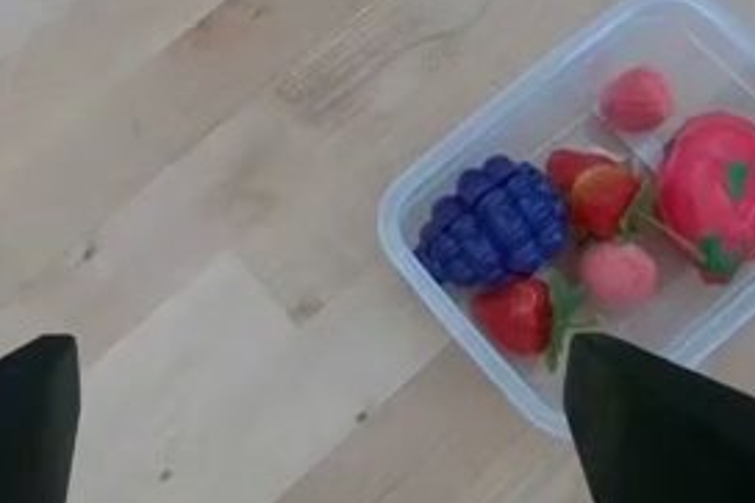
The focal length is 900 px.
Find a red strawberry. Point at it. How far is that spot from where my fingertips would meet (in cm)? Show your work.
Where the fingertips would meet: at (332, 382), depth ≈ 11.0 cm
Red strawberry: at (609, 187), depth ≈ 35.3 cm
Ahead = object depth − fingertip depth = 35.3 − 11.0 = 24.3 cm
Right of the fingertips ≈ 13.2 cm
Down from the fingertips ≈ -3.4 cm
Total distance = √(ahead² + right² + down²) = √(24.3² + 13.2² + (-3.4)²) = 27.9 cm
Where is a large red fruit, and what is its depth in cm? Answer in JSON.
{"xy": [720, 184], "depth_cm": 34.6}
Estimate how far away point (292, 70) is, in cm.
42.1
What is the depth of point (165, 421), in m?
0.379
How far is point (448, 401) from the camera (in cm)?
37.5
